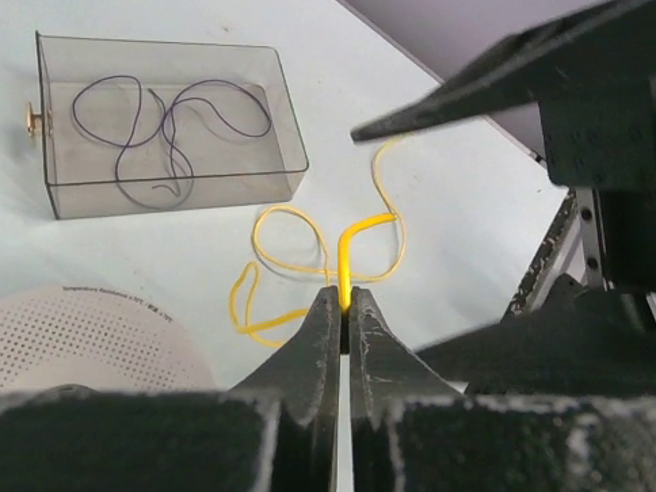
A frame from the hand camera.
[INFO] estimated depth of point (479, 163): 676 mm
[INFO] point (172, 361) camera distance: 392 mm
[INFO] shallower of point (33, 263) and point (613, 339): point (613, 339)
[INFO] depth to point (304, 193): 571 mm
